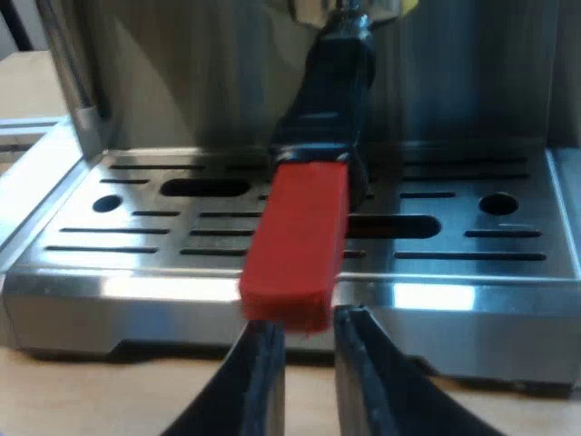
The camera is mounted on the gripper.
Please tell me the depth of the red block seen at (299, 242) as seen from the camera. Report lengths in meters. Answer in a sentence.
Measured from the camera, the red block seen at (299, 242) is 0.129 meters away.

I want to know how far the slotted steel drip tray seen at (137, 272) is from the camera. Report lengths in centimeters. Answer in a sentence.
Measured from the camera, the slotted steel drip tray seen at (137, 272) is 28.1 centimeters away.

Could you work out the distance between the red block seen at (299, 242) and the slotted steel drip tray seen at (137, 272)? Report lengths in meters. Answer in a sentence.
Taking depth into account, the red block seen at (299, 242) and the slotted steel drip tray seen at (137, 272) are 0.174 meters apart.

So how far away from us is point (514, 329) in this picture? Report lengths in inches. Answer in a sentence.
The estimated depth of point (514, 329) from the camera is 9.3 inches.

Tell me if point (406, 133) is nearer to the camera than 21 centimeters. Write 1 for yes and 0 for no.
0

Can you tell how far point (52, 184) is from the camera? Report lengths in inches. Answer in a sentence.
From the lens, point (52, 184) is about 14.6 inches away.

